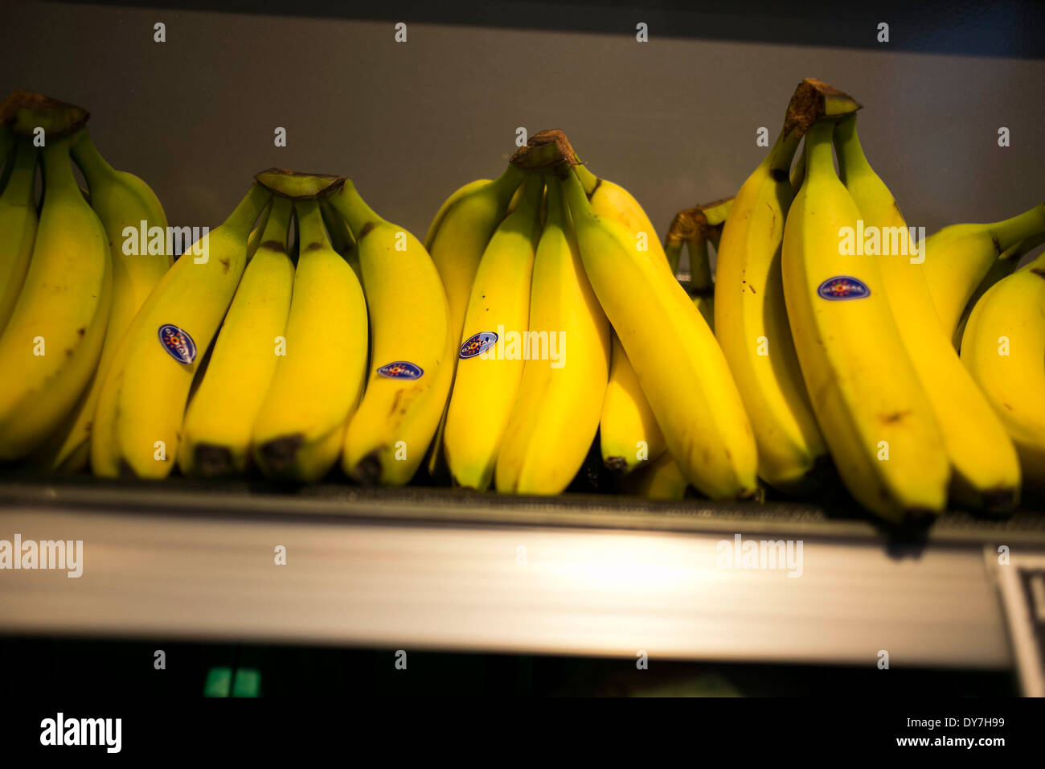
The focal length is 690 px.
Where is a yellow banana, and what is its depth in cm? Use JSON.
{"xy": [765, 315], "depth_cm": 33.9}
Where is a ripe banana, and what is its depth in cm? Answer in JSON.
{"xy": [858, 352], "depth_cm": 28.4}
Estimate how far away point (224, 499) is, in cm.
25.6
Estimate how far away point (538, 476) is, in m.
0.288
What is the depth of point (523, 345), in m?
0.338
